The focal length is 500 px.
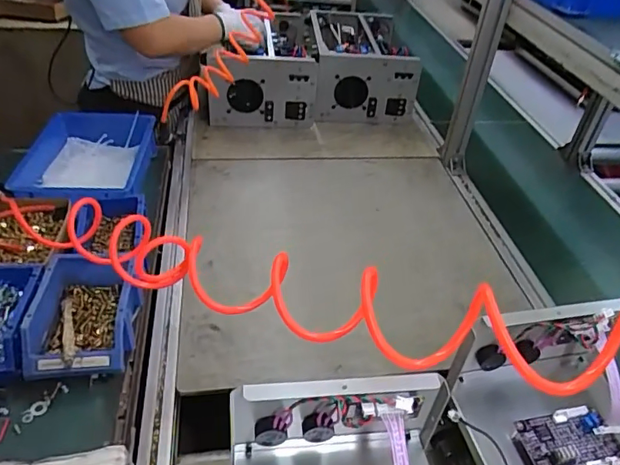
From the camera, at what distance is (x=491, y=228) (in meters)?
1.038

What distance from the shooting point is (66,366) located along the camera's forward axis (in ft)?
2.118

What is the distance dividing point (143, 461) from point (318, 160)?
75.6 centimetres

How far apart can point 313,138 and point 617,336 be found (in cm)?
96.1

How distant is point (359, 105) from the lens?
1.281 m

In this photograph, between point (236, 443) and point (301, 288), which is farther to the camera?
point (301, 288)

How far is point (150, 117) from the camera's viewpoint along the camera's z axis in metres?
1.092

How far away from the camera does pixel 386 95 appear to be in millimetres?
1274

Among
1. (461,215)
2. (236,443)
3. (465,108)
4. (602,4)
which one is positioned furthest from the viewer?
(465,108)

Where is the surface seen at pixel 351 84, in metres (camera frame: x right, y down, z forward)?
(0.103, -0.370, 1.243)

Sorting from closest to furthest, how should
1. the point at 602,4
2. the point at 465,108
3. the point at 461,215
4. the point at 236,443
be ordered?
the point at 236,443, the point at 602,4, the point at 461,215, the point at 465,108

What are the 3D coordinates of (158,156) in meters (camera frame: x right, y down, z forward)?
(-0.326, -0.164, 1.087)

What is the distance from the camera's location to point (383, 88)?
1.262 metres

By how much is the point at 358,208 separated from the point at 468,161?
1.078 feet

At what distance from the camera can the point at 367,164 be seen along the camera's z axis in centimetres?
118.0

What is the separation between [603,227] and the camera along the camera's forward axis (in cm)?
111.1

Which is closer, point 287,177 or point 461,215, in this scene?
point 461,215

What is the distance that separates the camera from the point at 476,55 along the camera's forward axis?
1.035 meters

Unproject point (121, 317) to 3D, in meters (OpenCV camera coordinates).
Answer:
(-0.248, 0.111, 0.664)

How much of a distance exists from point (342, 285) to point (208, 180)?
1.282 ft

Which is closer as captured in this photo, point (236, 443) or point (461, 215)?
point (236, 443)

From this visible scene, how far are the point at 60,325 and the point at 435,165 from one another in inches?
33.73

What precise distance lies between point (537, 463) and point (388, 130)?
3.229 feet
